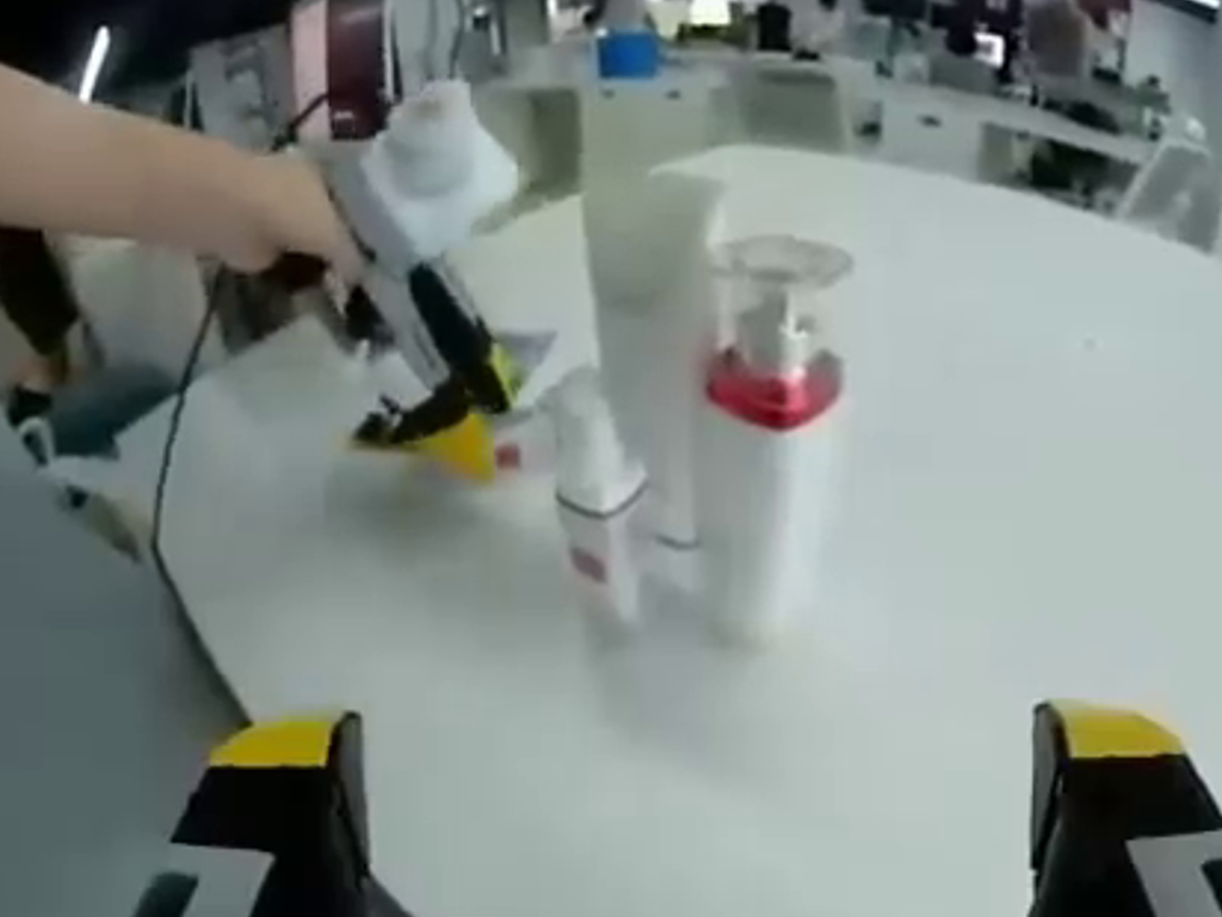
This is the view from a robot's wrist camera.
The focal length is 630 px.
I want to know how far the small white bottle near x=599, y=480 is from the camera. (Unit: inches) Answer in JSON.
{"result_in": 8.4}
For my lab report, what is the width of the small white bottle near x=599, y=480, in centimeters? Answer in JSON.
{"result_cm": 3.1}
